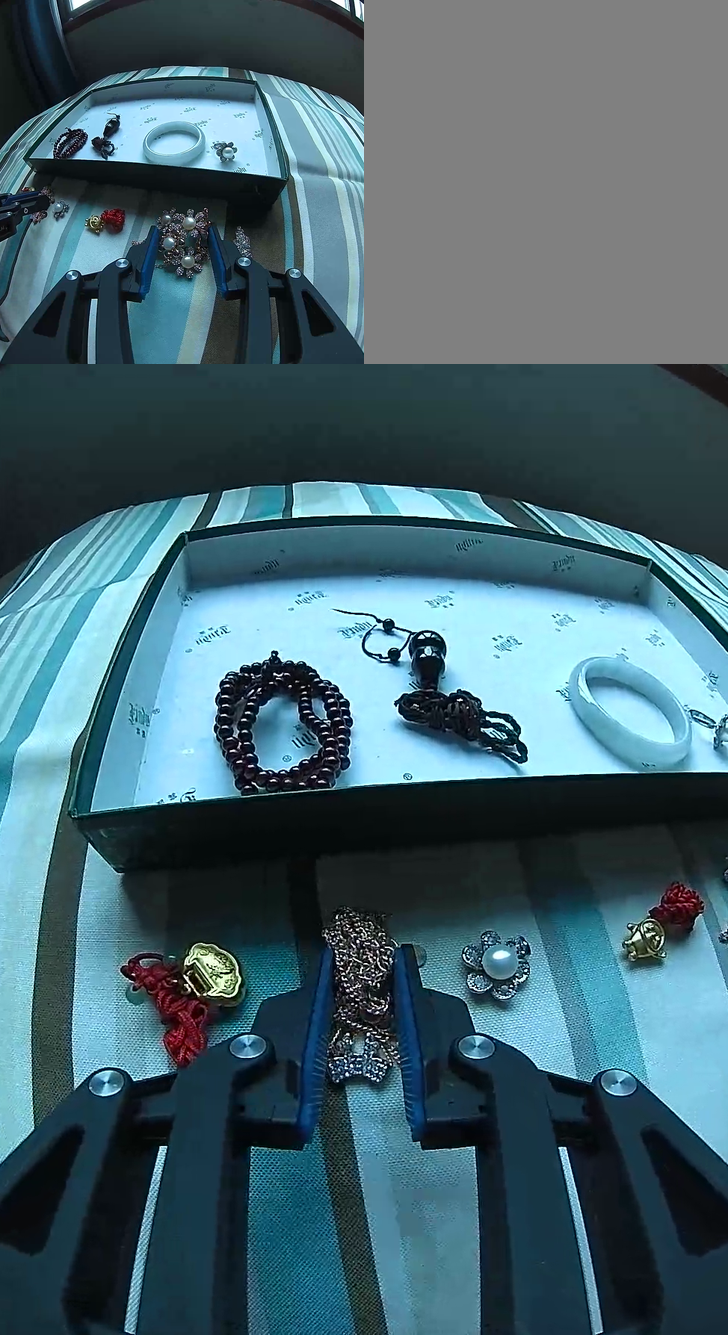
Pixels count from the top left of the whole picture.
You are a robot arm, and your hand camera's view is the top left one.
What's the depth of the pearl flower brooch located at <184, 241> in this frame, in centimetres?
11.5 cm
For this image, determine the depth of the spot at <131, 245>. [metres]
0.127 m
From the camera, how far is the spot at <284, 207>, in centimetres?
13.0 cm
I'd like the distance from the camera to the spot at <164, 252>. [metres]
0.119 m
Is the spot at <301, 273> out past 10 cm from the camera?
nope
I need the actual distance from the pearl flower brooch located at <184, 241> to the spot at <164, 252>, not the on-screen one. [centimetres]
1.8 cm
